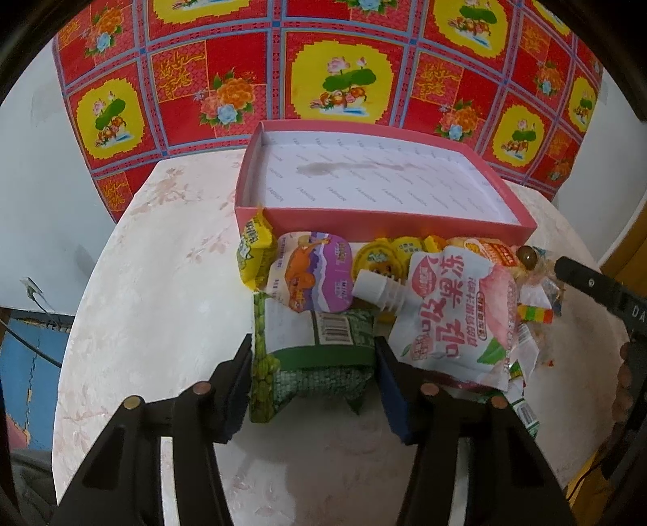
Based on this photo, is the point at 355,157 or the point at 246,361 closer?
the point at 246,361

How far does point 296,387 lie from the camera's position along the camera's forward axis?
0.282ft

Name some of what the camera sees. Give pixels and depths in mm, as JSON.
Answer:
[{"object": "shallow pink box", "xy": [384, 219], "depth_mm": 156}, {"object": "red-and-yellow flowered cloth", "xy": [344, 81], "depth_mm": 212}, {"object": "green pea snack packet", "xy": [311, 364], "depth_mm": 88}, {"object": "pink-and-white peach pouch", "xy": [457, 308], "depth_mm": 109}, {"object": "yellow packet", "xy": [255, 251], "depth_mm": 126}, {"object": "purple-and-orange packet", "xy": [307, 275], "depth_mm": 137}]

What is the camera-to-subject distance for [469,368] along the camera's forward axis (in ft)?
0.302

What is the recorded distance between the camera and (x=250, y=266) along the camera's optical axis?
0.133m

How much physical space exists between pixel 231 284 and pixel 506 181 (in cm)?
43.0

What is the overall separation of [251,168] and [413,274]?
0.545ft

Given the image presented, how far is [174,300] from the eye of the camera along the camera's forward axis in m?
0.138

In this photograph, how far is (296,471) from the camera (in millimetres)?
89

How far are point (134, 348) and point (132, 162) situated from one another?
0.275 meters

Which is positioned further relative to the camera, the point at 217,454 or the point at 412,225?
the point at 412,225

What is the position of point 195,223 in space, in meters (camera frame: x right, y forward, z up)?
(-0.094, 0.180, 0.042)

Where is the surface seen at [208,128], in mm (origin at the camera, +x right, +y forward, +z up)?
(-126, 239, 176)

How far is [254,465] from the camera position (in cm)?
8.9

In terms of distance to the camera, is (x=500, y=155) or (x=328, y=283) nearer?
(x=328, y=283)

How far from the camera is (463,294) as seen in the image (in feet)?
0.368

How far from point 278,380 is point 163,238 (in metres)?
0.150

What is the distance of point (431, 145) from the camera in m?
0.274
